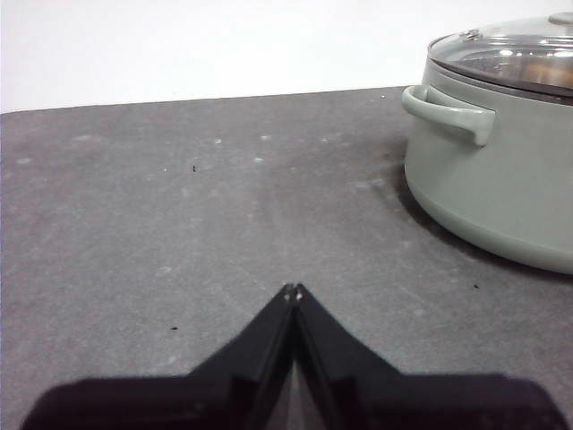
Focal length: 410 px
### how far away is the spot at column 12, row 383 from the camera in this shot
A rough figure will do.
Around 25 cm.

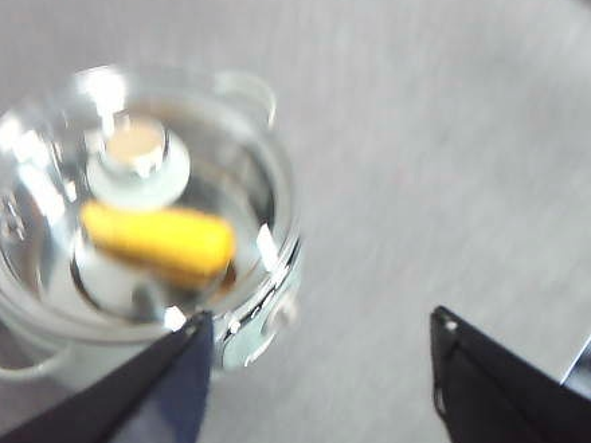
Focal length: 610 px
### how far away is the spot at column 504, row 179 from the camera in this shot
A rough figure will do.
Around 69 cm.

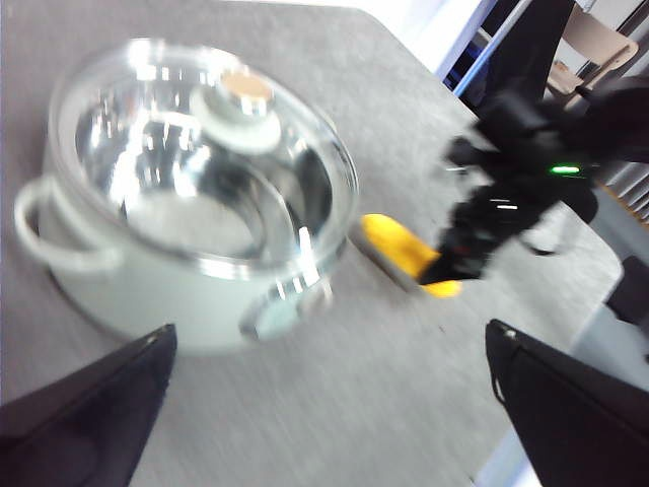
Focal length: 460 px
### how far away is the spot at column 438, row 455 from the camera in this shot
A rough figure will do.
Around 45 cm.

